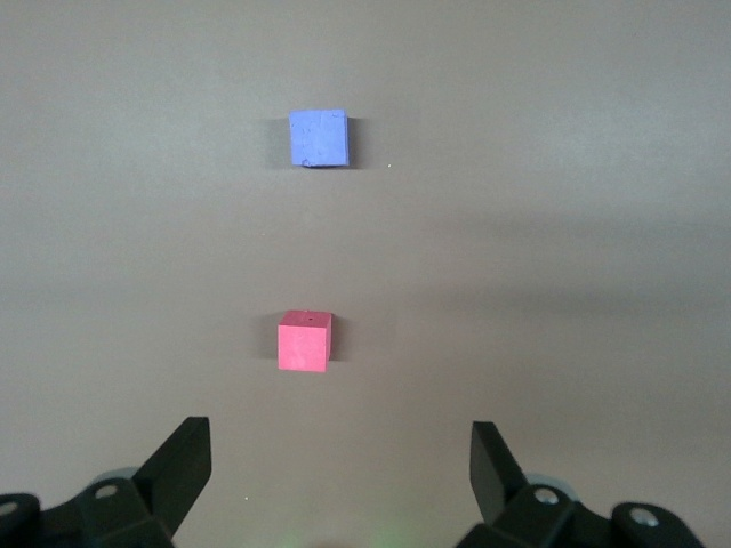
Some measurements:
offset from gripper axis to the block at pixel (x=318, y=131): Left: 47 mm, up: 196 mm.
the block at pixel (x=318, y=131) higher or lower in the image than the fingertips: Higher.
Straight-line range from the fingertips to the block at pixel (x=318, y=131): 399 mm.
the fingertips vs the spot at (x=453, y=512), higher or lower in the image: Higher.
